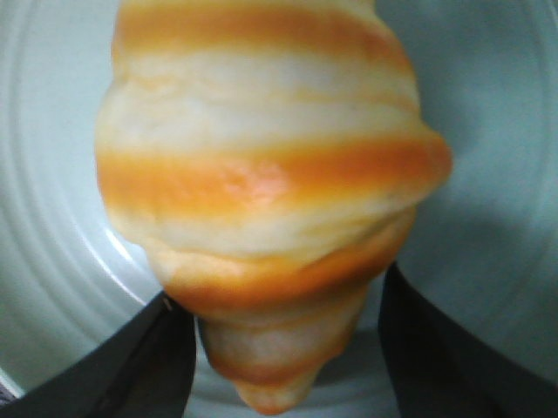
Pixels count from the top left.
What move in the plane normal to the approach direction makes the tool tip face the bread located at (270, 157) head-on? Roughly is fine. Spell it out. Left by zero centimetres, up by five centimetres
